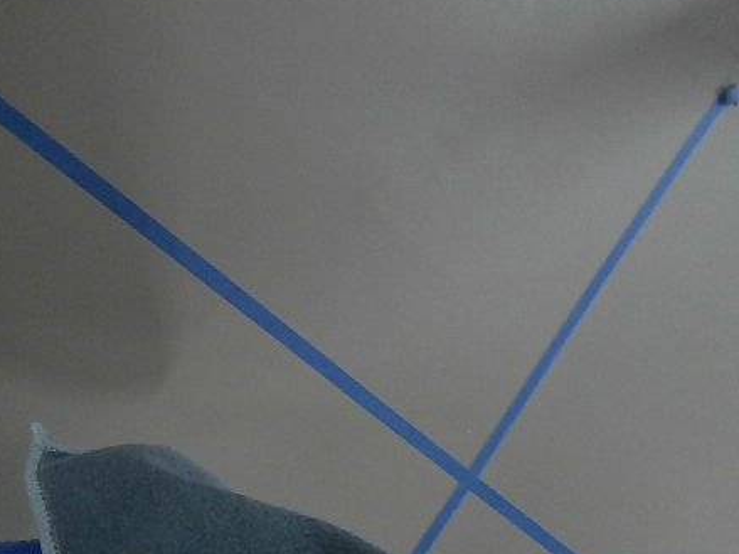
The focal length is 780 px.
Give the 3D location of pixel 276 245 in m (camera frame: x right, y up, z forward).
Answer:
(-0.051, 0.017, 0.429)

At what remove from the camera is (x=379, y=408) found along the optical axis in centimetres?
47.2

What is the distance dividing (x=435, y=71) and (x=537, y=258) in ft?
0.45

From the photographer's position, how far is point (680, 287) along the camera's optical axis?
22.62 inches

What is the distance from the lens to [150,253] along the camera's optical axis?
1.307 feet

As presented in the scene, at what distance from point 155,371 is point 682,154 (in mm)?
386

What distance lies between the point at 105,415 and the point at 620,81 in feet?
1.25

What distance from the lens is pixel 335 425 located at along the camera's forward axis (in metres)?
0.46

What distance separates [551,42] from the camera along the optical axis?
0.49 meters

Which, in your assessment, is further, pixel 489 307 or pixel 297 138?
pixel 489 307

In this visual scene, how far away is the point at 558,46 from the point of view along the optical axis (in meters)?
0.50

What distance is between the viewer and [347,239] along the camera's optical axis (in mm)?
449

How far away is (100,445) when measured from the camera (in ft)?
1.30

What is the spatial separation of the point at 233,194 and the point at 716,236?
36.6 cm

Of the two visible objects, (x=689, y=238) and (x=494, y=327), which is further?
(x=689, y=238)

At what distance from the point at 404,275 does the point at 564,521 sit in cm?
22.7

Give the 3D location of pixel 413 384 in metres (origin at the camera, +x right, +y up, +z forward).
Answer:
(0.027, -0.067, 0.481)

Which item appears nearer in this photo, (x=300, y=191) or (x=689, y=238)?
(x=300, y=191)

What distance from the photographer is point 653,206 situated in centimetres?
55.2

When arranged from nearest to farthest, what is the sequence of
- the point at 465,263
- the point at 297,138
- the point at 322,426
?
the point at 297,138
the point at 322,426
the point at 465,263

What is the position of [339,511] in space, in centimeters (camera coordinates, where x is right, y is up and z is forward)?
(-1.8, -14.2, 46.7)

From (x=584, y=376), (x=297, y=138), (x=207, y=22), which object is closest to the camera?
(x=207, y=22)

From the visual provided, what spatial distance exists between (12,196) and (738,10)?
486mm
